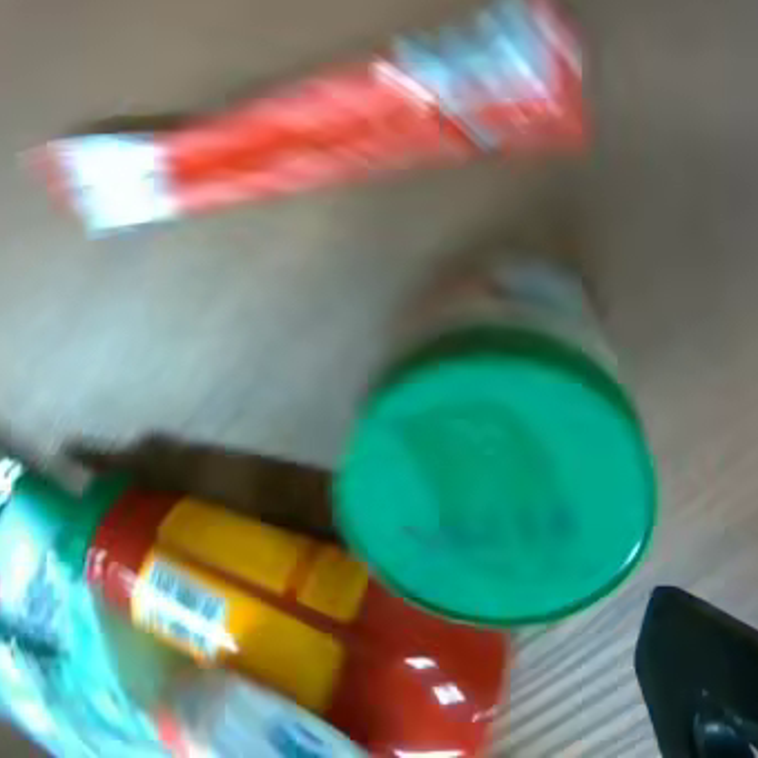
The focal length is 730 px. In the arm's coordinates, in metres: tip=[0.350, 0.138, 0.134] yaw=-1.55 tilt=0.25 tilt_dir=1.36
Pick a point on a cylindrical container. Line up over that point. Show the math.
Cylindrical container: at (498, 487)
Spot straight below the gripper: (352, 448)
Offset right in the image ≈ 0.027 m
Offset up in the image ≈ -0.003 m
Image right, in the arm's axes = (cos(yaw), sin(yaw)) = (cos(-1.55), sin(-1.55)) = (0.021, -1.000)
Image up, in the arm's axes = (-sin(yaw), cos(yaw)) = (1.000, 0.021)
Move = offset right * image right + offset up * image up = 0.027 * (0.021, -1.000) + (-0.003) * (1.000, 0.021) = (-0.002, -0.027) m
New position = tip + move = (0.350, 0.138) + (-0.002, -0.027) = (0.348, 0.111) m
Length of the move = sqrt((-0.002)^2 + (-0.027)^2) = 0.027 m
Lined up already (within 0.02 m)? 0.027 >= 0.02, so no
